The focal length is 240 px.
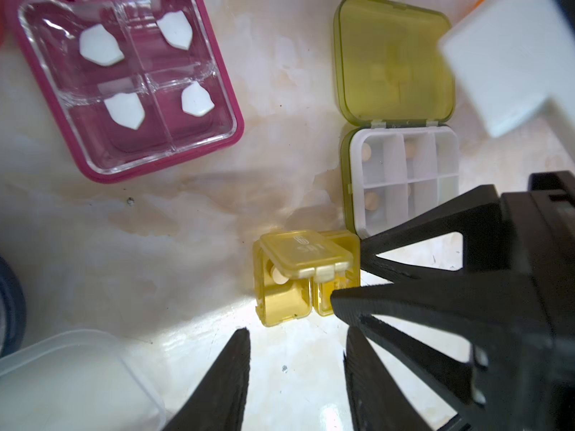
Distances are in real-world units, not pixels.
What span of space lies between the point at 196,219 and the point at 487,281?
0.124m

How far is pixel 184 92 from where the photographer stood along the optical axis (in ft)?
0.358

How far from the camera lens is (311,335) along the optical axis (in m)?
0.156

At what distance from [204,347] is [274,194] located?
8.6 centimetres

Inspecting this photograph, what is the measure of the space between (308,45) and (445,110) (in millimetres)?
115

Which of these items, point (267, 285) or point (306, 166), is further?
point (306, 166)

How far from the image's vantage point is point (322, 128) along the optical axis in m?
0.147

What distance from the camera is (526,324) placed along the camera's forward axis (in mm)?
64

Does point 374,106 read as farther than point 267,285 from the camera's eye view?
Yes

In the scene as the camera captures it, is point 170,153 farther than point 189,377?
No

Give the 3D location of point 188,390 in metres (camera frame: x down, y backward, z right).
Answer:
(0.086, -0.130, -0.052)

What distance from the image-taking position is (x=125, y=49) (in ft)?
0.330

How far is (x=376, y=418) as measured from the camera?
0.063 meters

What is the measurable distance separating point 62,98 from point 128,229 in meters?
0.053

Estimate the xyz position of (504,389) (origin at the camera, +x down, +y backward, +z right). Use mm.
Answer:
(52, -76, 69)

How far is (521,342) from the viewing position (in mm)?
64

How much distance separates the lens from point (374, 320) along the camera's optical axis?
0.391ft

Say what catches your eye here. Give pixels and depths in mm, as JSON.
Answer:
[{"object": "maroon pillbox", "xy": [126, 93], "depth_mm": 101}, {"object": "yellow-green pillbox", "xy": [402, 179], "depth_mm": 168}]
